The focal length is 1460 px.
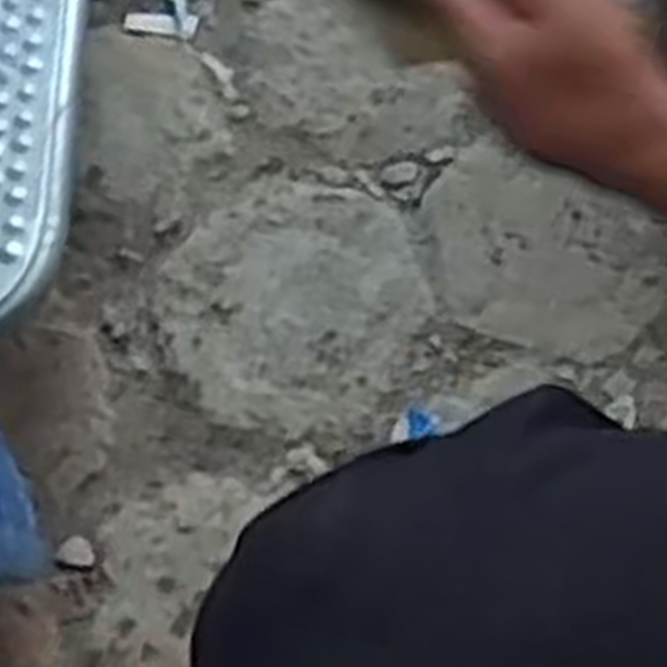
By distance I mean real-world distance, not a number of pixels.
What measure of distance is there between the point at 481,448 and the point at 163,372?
1.780ft

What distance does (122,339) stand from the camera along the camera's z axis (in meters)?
1.05

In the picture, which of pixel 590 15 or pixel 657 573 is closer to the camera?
pixel 657 573

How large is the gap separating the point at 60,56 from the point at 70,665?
39.6 cm

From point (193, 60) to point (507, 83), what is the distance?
0.55 meters

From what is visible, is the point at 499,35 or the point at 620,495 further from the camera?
the point at 499,35

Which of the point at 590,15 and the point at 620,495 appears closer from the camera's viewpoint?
the point at 620,495

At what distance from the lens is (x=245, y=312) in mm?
1038

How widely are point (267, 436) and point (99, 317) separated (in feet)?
0.51

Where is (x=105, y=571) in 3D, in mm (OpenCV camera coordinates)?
(-153, 161, 998)

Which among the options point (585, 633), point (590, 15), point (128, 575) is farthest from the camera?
point (128, 575)

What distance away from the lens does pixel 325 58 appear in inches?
43.02

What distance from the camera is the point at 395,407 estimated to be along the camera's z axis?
101.7cm

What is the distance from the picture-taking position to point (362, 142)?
107.8 cm

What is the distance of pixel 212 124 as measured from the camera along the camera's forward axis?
42.92 inches

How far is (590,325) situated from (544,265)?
54 millimetres

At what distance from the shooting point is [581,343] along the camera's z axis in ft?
3.34

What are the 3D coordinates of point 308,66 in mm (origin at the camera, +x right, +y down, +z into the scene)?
(-18, -201, 1097)

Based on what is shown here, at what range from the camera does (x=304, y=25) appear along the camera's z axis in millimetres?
1104

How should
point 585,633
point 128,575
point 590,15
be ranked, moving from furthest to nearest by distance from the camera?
point 128,575, point 590,15, point 585,633

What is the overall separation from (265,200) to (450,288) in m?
0.15

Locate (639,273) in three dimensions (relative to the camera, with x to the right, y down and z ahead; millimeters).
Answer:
(218, -43, 1027)

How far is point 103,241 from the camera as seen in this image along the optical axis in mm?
1068
